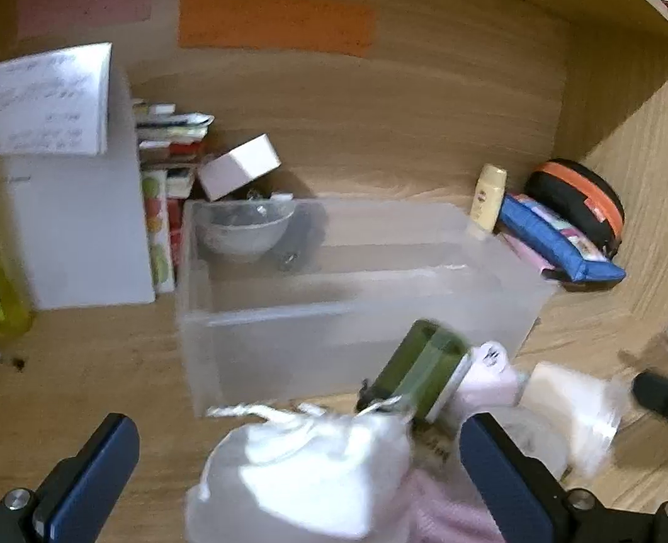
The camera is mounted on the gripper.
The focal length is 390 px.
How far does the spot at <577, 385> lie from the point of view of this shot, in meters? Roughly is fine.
Approximately 0.19 m
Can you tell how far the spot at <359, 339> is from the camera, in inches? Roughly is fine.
Approximately 9 in
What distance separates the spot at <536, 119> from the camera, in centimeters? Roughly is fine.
Approximately 49 cm
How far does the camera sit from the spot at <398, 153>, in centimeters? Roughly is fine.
Approximately 46 cm
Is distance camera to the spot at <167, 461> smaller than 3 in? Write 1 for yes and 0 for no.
0
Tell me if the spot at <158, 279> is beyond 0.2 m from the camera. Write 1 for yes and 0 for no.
1
